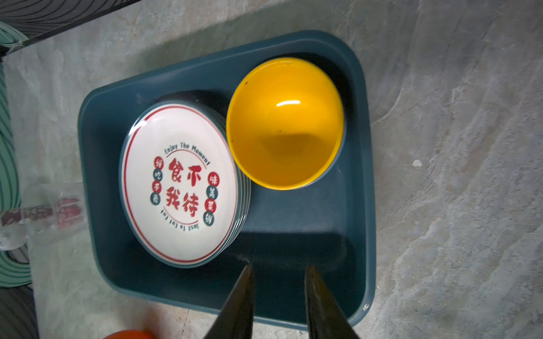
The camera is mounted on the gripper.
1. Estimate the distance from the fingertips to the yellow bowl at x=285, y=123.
approx. 143 millimetres
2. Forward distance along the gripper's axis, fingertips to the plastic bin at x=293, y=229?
approx. 122 millimetres
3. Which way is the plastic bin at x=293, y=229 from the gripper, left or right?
right
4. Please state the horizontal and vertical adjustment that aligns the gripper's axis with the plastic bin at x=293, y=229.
right 21 millimetres, then down 88 millimetres
